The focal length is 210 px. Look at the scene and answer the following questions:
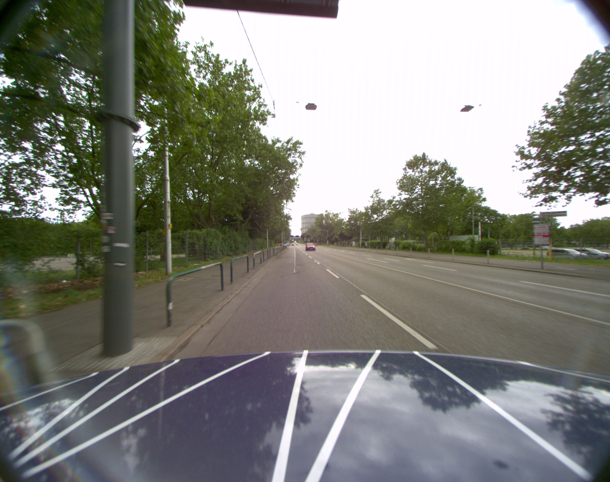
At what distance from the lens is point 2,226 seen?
6616 millimetres

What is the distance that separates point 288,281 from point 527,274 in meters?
12.4

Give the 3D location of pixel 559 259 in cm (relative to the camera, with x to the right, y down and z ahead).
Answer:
(1721, 107, 1456)

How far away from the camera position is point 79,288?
832cm

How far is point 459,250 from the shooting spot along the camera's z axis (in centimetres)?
2253

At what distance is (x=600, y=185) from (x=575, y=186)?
0.78 meters

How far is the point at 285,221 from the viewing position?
50.2 metres

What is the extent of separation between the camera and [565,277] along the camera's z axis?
9821mm

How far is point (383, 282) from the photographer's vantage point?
8363 mm

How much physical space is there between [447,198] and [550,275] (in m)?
14.0

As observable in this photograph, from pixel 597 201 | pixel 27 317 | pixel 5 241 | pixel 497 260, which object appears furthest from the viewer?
pixel 497 260

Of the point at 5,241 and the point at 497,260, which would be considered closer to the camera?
the point at 5,241

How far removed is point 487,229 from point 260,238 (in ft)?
138

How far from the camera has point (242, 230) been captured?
90.7ft

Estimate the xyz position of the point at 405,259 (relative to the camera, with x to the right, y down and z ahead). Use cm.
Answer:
(934, 152, 2013)

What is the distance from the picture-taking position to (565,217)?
10979 millimetres

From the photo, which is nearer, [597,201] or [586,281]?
[586,281]

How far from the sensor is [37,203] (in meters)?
14.7

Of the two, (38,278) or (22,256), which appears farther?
(38,278)

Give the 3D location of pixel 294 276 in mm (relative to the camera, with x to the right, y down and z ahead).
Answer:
(-565, 1612, 10492)

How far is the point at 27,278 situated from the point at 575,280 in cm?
2107

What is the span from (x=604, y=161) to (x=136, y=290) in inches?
762

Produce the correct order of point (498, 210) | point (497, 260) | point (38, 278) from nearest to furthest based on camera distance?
point (38, 278), point (497, 260), point (498, 210)
